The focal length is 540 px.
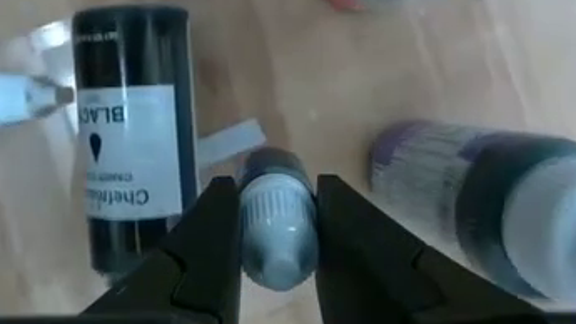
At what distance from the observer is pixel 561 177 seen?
10.5 centimetres

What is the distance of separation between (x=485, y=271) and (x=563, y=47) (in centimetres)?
11.9

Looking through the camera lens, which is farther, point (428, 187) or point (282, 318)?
point (282, 318)

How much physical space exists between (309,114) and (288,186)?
0.09 m

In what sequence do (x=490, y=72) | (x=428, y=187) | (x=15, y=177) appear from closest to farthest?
(x=428, y=187)
(x=15, y=177)
(x=490, y=72)

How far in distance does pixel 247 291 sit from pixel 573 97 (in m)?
0.14

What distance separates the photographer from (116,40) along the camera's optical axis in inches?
5.61

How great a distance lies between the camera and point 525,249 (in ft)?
0.35

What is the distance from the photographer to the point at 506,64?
20.0 centimetres

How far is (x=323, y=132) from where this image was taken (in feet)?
0.64

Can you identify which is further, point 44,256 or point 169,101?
point 44,256

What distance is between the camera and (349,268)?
0.259 ft

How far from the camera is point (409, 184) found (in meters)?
0.15

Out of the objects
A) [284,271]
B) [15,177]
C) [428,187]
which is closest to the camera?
[284,271]

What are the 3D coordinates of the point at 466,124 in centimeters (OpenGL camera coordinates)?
(6.3, 1.4, -20.1)

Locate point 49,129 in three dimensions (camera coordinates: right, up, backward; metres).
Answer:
(-0.082, 0.011, -0.178)

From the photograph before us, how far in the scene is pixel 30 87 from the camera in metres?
0.16

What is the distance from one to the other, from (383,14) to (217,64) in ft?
0.20

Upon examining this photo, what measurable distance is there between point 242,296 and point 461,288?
13.9 cm

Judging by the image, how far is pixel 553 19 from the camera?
20.1 cm

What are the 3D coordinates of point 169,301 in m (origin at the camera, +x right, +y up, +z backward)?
(-0.013, -0.016, -0.061)

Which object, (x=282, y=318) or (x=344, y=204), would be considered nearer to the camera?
(x=344, y=204)
